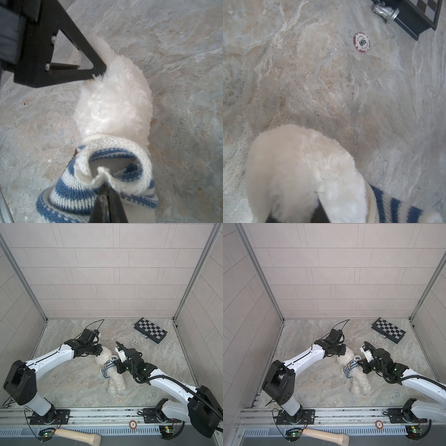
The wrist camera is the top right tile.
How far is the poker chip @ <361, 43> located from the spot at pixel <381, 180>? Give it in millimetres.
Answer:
About 271 mm.
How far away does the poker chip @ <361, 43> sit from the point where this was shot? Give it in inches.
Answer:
Around 12.7 in.
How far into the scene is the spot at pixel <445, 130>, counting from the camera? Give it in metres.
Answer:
About 0.441 m from the camera.
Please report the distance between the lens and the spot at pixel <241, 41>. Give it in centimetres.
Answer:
Estimated at 19.0 cm.
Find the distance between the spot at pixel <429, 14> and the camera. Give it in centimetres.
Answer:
39.1 cm, roughly.
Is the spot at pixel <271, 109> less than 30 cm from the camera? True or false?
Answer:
True.
